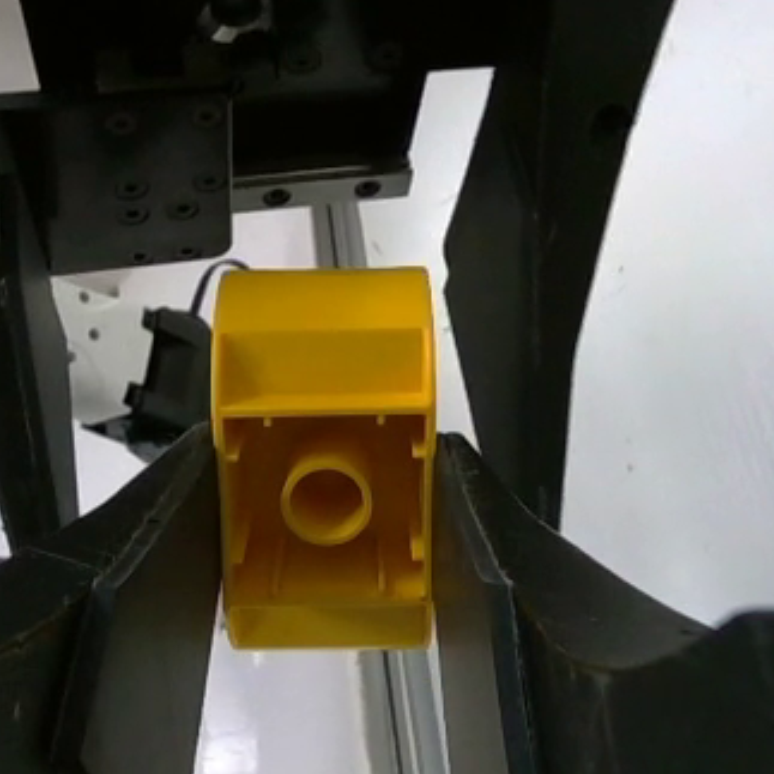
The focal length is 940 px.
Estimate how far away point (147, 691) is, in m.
0.09
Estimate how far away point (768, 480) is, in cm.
40.2
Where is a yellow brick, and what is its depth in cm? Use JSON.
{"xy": [322, 394], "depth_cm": 13.4}
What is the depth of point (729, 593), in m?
0.40
